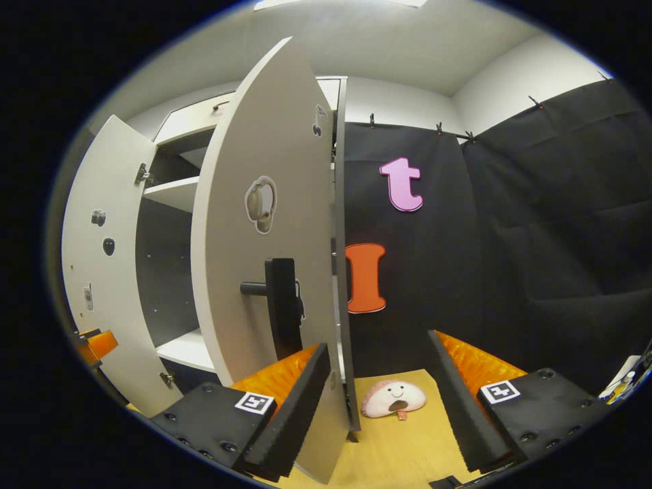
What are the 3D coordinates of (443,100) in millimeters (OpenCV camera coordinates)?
(782, -1220, 1086)

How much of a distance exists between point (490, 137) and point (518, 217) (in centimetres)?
53.4

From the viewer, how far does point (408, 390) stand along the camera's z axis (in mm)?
508

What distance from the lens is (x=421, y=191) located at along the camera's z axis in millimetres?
937

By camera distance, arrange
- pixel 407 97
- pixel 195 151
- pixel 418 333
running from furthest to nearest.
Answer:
1. pixel 407 97
2. pixel 418 333
3. pixel 195 151

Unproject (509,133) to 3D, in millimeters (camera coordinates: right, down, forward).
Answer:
(851, -645, 640)

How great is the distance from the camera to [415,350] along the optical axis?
85.3 cm

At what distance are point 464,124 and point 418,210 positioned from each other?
2.813ft

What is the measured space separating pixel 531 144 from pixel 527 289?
756mm

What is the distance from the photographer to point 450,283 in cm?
87.7

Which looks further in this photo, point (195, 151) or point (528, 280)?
point (528, 280)

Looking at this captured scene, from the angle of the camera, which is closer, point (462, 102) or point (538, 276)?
point (538, 276)

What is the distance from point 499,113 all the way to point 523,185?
579mm

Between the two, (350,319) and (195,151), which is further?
(350,319)

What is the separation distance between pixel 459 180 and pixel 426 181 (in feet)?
0.653

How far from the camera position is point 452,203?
0.921m

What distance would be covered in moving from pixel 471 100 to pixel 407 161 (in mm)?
834

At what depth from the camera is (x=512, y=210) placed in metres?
0.707

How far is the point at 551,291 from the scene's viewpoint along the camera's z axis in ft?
1.589

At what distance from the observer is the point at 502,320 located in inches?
27.91

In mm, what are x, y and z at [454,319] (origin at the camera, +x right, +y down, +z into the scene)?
(602, 414, 851)

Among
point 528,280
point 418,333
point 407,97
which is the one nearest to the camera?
point 528,280

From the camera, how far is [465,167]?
0.939 m
